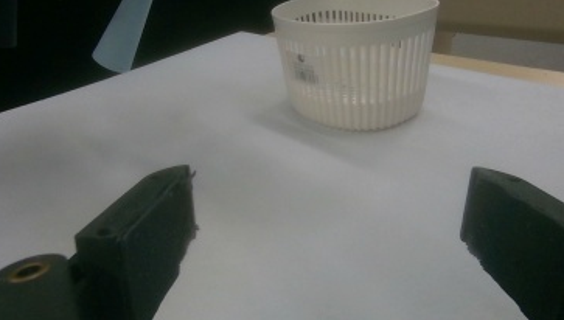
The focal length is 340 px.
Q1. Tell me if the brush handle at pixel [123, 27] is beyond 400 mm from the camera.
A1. no

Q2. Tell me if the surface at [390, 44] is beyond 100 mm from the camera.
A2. yes

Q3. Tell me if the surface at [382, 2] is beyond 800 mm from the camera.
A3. no

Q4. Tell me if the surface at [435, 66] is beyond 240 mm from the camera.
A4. yes

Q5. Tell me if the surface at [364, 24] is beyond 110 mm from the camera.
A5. yes

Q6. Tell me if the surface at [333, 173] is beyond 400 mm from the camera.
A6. no

